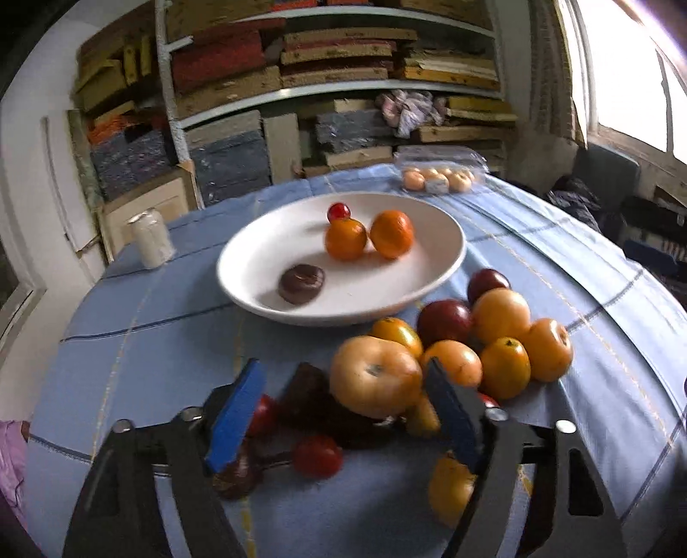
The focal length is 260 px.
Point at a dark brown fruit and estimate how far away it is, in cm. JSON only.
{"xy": [302, 283], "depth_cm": 21.9}
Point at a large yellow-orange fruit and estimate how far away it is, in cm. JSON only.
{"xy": [376, 378], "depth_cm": 11.8}
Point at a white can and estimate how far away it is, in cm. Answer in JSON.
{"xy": [153, 238], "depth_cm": 32.4}
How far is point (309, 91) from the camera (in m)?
0.990
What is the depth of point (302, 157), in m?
1.294
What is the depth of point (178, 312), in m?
0.254
